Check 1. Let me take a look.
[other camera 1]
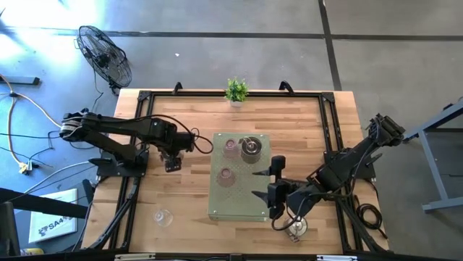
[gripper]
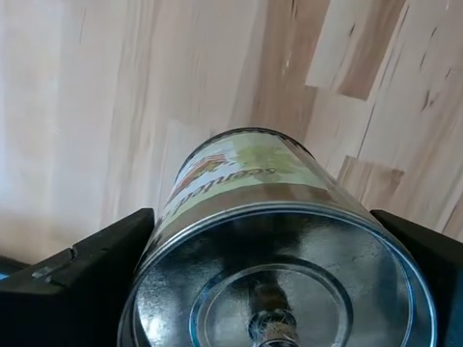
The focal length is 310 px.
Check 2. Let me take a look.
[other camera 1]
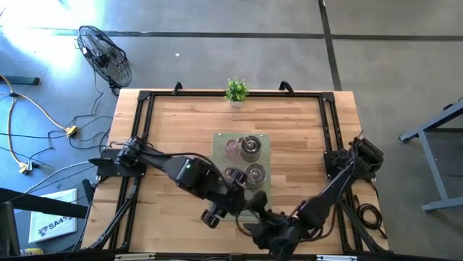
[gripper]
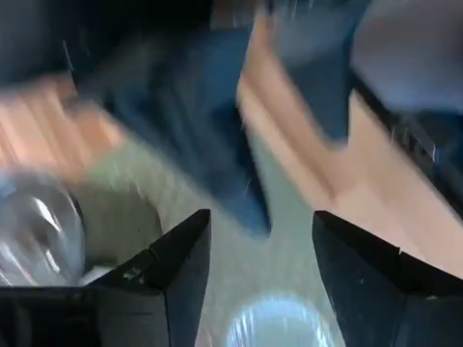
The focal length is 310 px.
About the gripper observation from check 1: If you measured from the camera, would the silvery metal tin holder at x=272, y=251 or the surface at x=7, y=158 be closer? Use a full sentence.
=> Looking at the silvery metal tin holder at x=272, y=251 and the surface at x=7, y=158, what sits nearer the lens is the silvery metal tin holder at x=272, y=251.
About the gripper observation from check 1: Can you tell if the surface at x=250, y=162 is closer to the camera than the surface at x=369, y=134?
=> Yes
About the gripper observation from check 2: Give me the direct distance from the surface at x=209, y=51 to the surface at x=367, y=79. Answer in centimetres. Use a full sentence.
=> The surface at x=209, y=51 and the surface at x=367, y=79 sit about 33.9 centimetres from each other.
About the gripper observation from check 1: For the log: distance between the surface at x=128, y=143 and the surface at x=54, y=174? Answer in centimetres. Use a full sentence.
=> The distance from the surface at x=128, y=143 to the surface at x=54, y=174 is 7.6 centimetres.
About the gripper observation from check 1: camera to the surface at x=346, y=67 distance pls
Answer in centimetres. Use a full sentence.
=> Along the camera's viewing axis, the surface at x=346, y=67 is 20.9 centimetres out.
